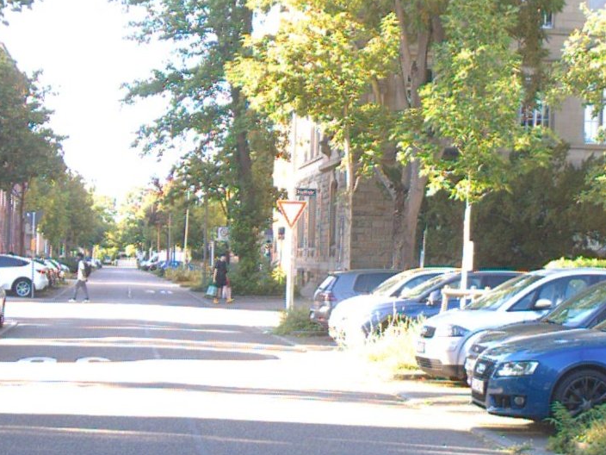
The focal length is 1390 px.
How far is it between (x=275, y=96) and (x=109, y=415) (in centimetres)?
1923

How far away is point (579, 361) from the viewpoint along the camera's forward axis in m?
13.3

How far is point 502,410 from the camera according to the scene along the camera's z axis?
13568mm

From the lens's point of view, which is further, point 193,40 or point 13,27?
point 193,40

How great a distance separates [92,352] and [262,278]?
1465 inches

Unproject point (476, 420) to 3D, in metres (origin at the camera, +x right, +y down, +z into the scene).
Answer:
(1.82, 1.93, 14.61)

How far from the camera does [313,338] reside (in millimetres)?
29767

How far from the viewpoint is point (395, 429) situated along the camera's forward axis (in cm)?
1378

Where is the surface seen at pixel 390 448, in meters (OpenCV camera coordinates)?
(0.76, 1.84, 12.17)

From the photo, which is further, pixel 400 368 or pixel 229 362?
pixel 229 362

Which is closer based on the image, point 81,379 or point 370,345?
point 81,379

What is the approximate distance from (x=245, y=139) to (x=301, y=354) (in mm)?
31173

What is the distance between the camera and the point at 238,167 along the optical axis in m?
61.4

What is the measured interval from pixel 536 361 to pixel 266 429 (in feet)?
8.72

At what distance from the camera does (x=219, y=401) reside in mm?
15773

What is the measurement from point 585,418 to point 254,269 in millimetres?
48324

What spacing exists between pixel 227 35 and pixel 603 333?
4548 centimetres

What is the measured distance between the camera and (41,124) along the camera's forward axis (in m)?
58.6

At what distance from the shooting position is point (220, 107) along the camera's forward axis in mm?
61895

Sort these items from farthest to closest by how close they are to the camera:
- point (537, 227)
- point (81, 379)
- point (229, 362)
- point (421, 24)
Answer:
point (537, 227) > point (421, 24) > point (229, 362) > point (81, 379)

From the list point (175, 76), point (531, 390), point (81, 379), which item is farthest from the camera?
point (175, 76)

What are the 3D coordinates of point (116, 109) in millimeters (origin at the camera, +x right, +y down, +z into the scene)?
(-8404, -5019, 62433)

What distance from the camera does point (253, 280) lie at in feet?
200
